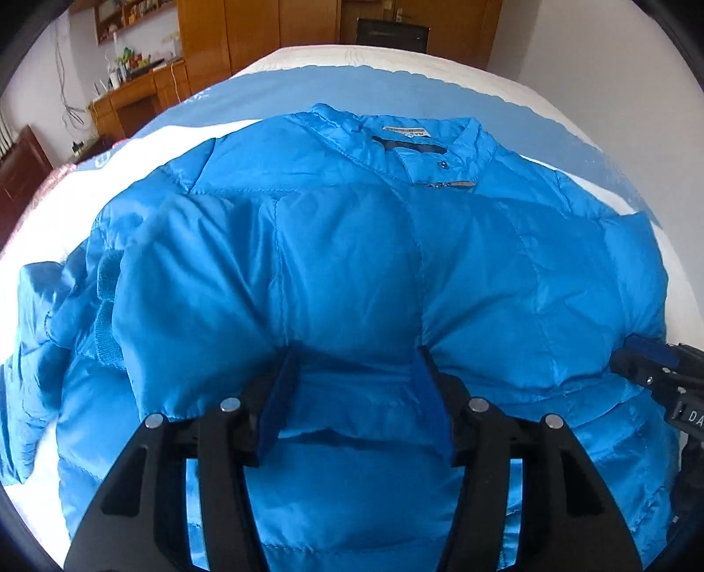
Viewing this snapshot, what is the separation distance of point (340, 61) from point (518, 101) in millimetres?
411

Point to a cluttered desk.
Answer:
(131, 97)

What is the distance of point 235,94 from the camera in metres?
0.278

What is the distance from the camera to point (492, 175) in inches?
7.04

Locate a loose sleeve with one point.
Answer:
[48, 317]

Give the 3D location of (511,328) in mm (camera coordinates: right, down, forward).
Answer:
(75, 19, 112)

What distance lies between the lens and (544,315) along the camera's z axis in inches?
4.56

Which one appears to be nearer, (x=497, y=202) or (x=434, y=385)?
(x=434, y=385)

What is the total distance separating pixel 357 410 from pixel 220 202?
11.8 cm

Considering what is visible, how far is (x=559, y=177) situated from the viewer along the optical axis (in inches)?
7.11

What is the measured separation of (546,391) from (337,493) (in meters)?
0.104

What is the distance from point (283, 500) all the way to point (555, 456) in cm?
8.7

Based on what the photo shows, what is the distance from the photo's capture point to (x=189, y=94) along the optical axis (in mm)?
1292

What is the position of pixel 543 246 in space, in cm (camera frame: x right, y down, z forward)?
(11.4, -2.6, 13.1)

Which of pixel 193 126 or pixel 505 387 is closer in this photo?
pixel 505 387

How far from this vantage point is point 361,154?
0.547 ft

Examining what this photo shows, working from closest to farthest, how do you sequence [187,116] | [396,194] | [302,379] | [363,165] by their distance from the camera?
[302,379]
[396,194]
[363,165]
[187,116]

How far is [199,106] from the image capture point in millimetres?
261

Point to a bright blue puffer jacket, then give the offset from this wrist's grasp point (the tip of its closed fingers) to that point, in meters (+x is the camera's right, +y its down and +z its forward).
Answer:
(352, 246), offset (-0.001, -0.054, -0.013)

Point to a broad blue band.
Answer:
(307, 92)

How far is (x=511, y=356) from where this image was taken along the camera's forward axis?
10.5 cm
